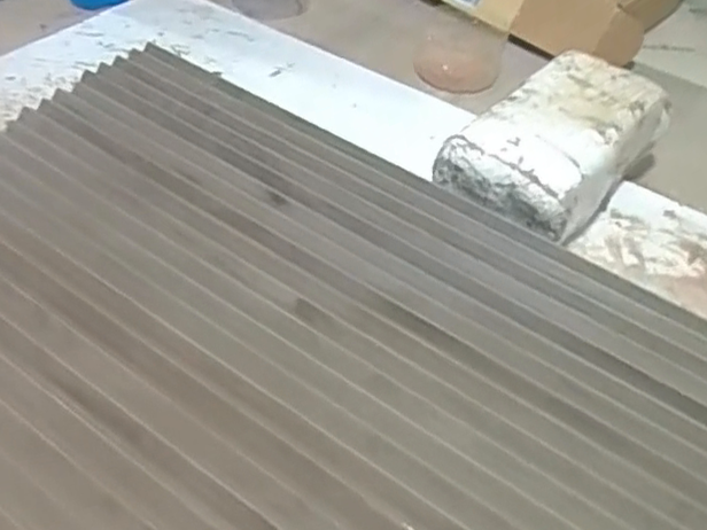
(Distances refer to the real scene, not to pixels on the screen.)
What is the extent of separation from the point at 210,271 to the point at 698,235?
0.479 m

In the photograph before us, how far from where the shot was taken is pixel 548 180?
0.581 m

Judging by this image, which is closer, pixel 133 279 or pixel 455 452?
pixel 455 452

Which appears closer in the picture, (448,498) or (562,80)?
(448,498)

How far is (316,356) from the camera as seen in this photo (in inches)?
19.06

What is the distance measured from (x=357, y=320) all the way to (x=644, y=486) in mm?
211

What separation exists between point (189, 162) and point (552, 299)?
0.323 m

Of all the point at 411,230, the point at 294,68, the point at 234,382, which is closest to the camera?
the point at 234,382

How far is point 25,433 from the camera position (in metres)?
0.425

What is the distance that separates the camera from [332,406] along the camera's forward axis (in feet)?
1.502

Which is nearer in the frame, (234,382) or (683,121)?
(234,382)

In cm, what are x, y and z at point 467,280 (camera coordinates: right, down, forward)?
(8.5, 1.2, 54.3)

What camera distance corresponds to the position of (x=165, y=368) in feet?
1.522

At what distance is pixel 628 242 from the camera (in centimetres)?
69.1

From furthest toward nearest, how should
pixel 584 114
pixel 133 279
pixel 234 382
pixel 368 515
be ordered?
pixel 584 114, pixel 133 279, pixel 234 382, pixel 368 515

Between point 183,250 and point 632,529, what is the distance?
35.6cm

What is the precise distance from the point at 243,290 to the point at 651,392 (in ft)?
0.953

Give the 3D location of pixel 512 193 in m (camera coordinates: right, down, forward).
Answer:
(0.131, -0.059, 0.599)

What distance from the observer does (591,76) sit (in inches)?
27.18

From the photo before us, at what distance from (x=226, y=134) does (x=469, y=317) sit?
28.6 centimetres

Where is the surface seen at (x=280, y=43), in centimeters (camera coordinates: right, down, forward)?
(-9.1, -27.7, 90.5)

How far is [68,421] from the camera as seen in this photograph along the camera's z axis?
43.3 centimetres

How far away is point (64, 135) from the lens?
645 mm
